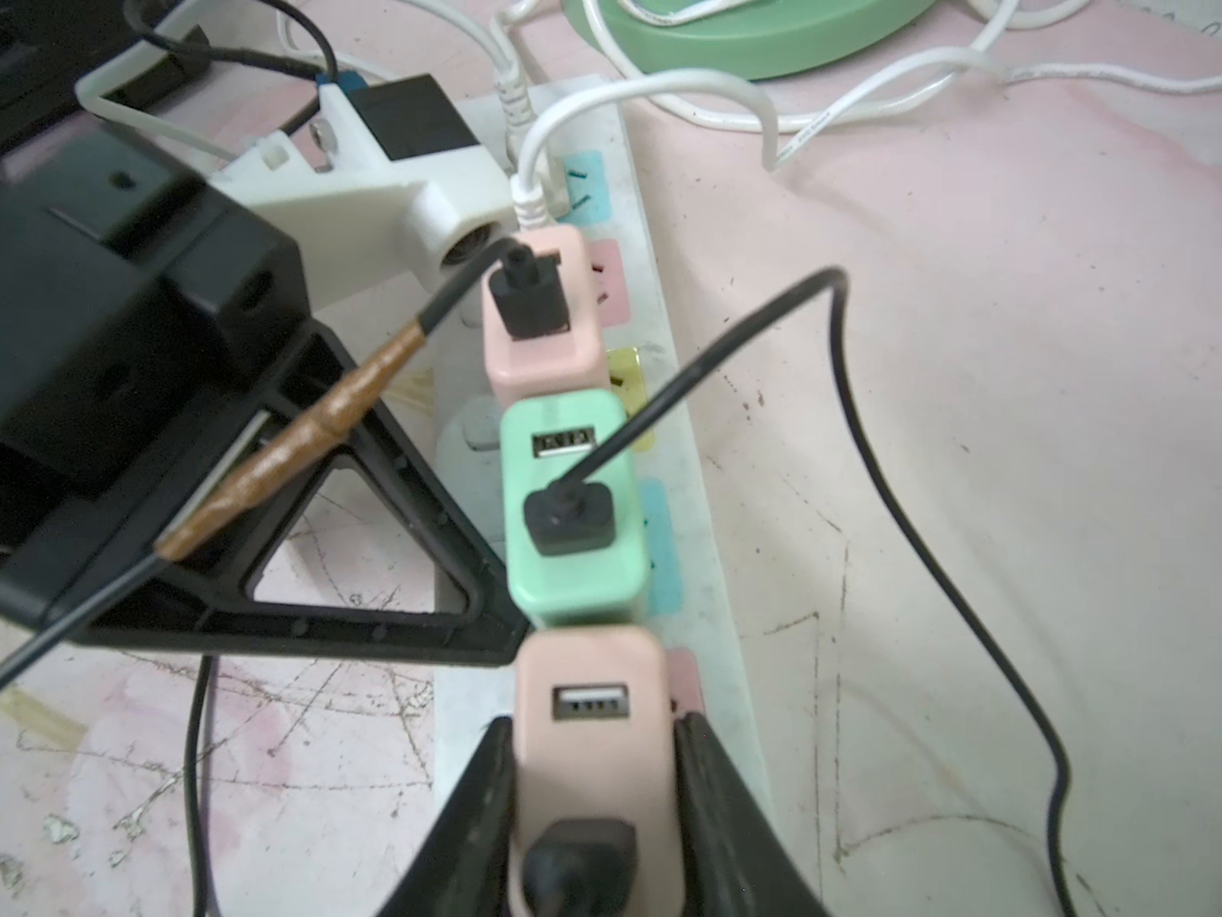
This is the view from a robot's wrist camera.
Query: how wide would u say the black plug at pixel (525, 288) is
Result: 1.3 centimetres or so.
